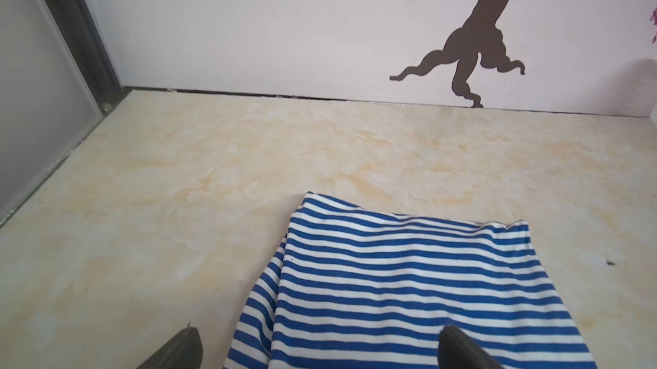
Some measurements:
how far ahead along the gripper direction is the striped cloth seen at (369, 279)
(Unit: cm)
9.2 cm
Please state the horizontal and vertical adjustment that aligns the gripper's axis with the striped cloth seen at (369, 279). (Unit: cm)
4.4 cm to the right / 5.5 cm down
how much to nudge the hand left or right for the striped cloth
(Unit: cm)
4.4 cm to the right
